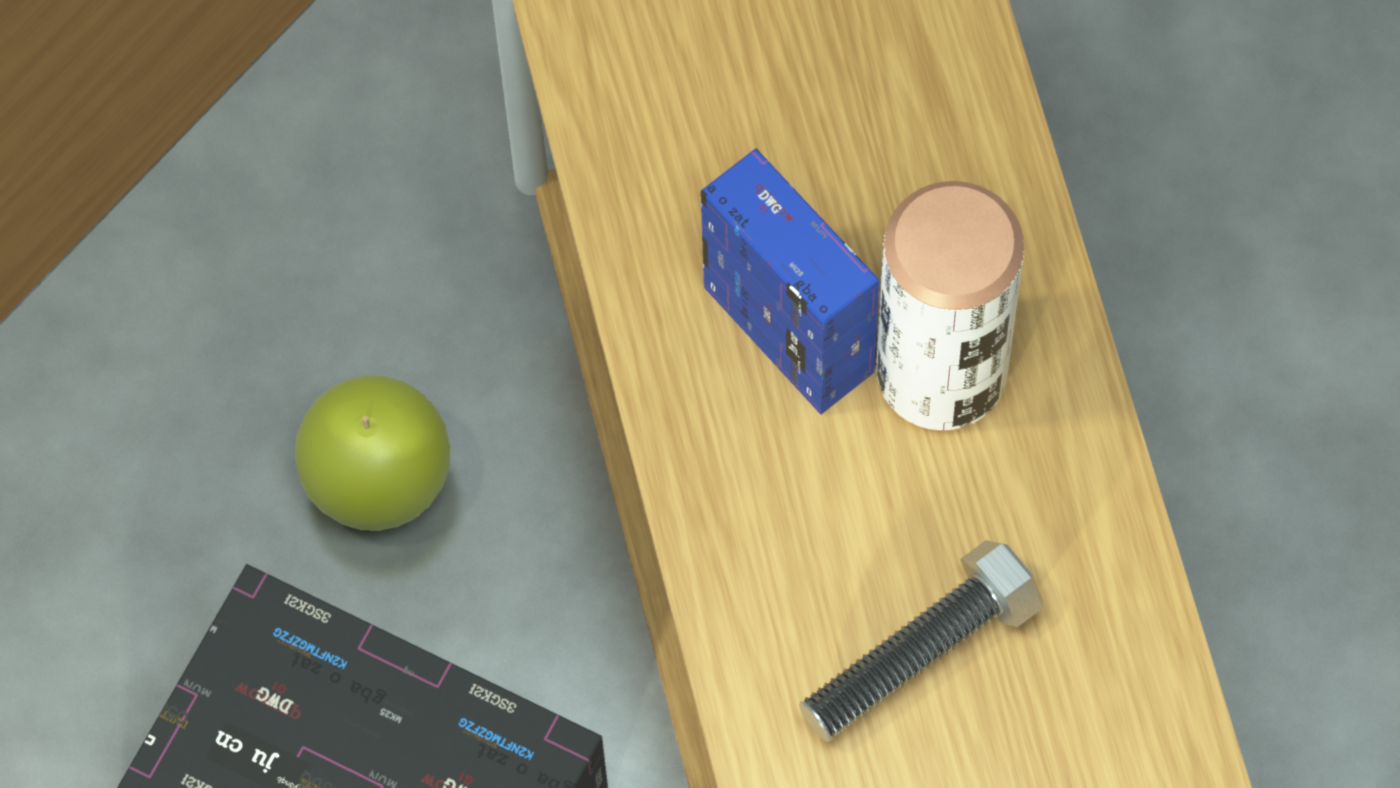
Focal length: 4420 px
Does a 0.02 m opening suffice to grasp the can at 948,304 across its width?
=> No.
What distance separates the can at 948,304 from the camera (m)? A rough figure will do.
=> 1.7
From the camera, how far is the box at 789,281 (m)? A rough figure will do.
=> 1.7
